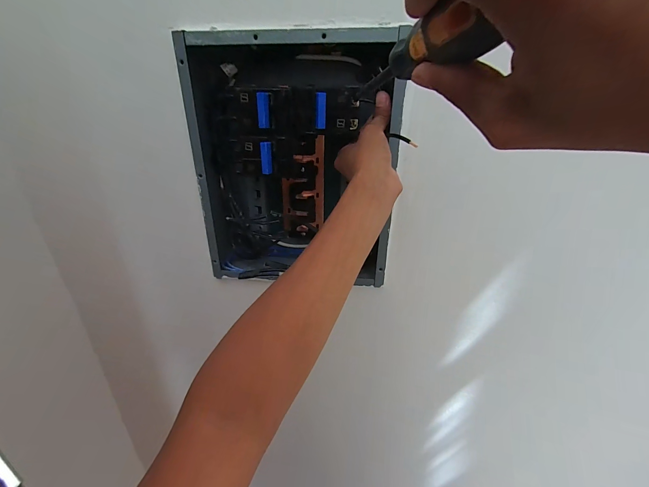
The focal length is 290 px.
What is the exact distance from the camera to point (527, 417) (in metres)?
1.454

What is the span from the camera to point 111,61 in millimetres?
452

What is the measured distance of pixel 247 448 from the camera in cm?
19.8

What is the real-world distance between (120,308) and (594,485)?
193.4 centimetres

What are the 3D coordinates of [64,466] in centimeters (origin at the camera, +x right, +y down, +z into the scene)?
(-45.7, 39.1, 50.3)

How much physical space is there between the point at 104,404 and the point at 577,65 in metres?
0.810

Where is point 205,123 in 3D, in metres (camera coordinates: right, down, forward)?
(-0.155, -0.155, 0.372)

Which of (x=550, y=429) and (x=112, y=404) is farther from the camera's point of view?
(x=550, y=429)

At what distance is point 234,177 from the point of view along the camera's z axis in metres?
0.416

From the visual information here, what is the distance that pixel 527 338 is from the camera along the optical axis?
156.9cm

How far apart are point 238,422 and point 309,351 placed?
7.2 centimetres

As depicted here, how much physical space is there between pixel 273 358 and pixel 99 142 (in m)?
0.480

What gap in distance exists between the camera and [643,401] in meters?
1.217

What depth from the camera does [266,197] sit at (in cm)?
43.8

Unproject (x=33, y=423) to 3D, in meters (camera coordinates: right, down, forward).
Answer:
(-0.479, 0.297, 0.472)

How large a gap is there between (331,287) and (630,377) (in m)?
1.748

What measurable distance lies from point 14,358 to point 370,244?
0.597 m

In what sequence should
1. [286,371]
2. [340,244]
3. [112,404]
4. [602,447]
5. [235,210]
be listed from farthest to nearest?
1. [602,447]
2. [112,404]
3. [235,210]
4. [340,244]
5. [286,371]

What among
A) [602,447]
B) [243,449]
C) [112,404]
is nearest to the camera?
[243,449]

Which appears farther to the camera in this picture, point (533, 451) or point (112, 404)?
point (533, 451)

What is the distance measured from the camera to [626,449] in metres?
1.222

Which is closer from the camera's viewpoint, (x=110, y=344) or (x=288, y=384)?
(x=288, y=384)

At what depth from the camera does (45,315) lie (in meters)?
0.512
